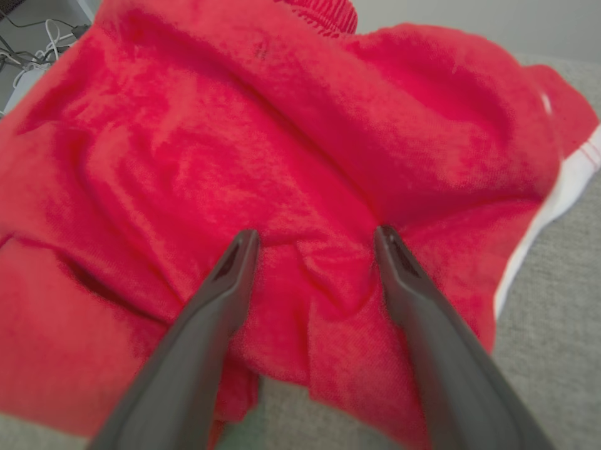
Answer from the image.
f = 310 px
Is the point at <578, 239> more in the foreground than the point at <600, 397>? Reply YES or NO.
NO
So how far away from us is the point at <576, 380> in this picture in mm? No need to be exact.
62
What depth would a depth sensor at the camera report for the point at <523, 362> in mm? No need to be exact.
68
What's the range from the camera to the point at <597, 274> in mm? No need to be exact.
73
